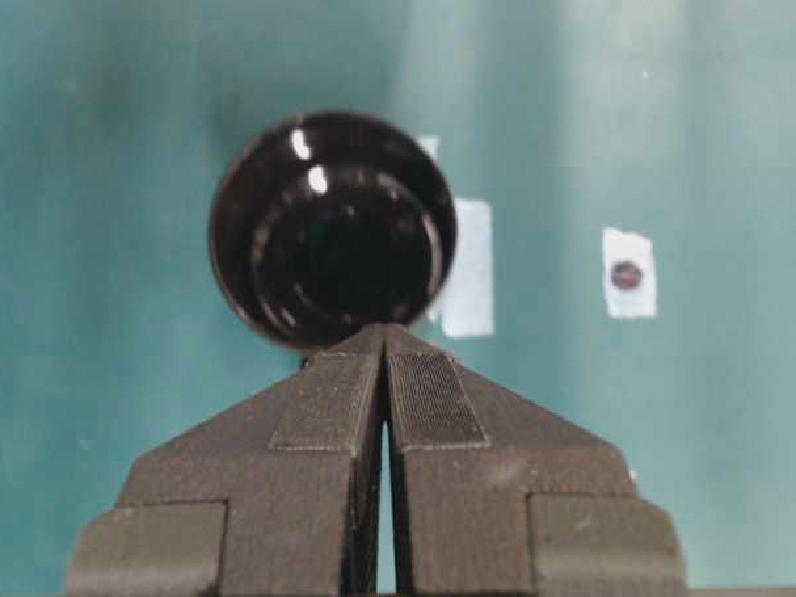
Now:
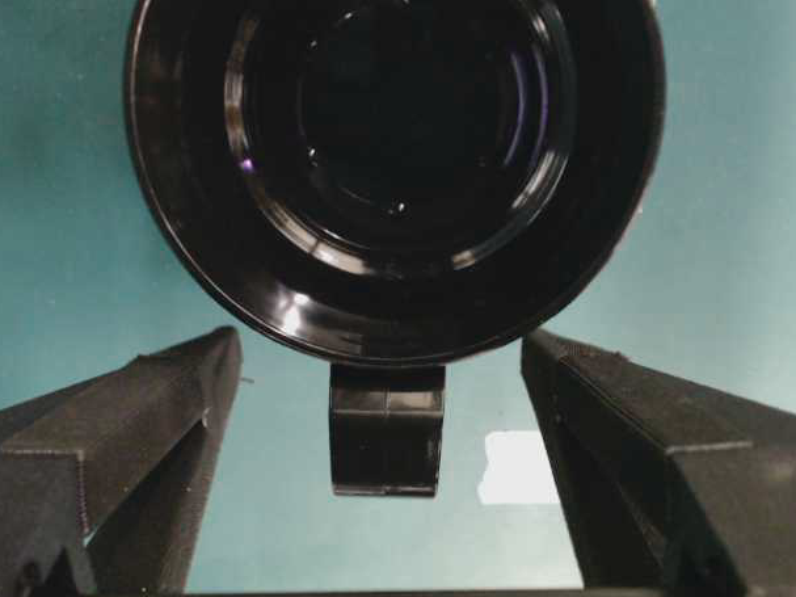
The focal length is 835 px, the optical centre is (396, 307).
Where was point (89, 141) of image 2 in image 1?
[170, 294]
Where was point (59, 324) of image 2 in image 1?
[136, 406]
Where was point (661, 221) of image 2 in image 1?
[505, 338]
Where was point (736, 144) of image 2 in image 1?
[544, 294]
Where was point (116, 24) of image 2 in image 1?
[193, 231]
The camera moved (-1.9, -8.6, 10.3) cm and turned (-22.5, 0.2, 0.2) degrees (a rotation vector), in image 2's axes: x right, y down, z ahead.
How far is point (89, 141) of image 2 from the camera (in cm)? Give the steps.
Match in image 1: (170, 294)
Lens distortion: small
Without the rotation = (170, 294) rotated by (22.5, -0.2, -0.2) degrees = (146, -53)
Shift in y = -53 - 141 = -194 px
Pixels from centre = -53 - 307 = -360 px
Depth = (focal length * move down - pixels from centre * move ahead) / shift = (835 * (-8.6) - (-360) * 10.3) / (-194) = (-7181 - (-3708)) / (-194) = -3473 / (-194) = 17.9 cm
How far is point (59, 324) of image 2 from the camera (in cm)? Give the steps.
Match in image 1: (136, 406)
Lens distortion: small
Without the rotation = (136, 406) rotated by (22.5, -0.2, -0.2) degrees = (124, 73)
Shift in y = 73 - 324 = -251 px
Pixels from centre = 73 - 307 = -234 px
Depth = (focal length * move down - pixels from centre * move ahead) / shift = (835 * (-8.6) - (-234) * 10.3) / (-251) = (-7181 - (-2410.2)) / (-251) = -4770.8 / (-251) = 19.0 cm
